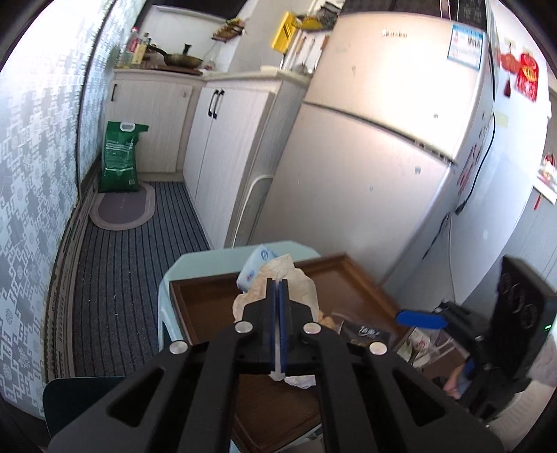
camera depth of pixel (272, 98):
0.489 metres.
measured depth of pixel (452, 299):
0.515 metres.
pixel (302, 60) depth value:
1.054 metres.
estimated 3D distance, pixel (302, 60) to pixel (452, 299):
1.501 metres.
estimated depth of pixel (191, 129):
1.155 metres.
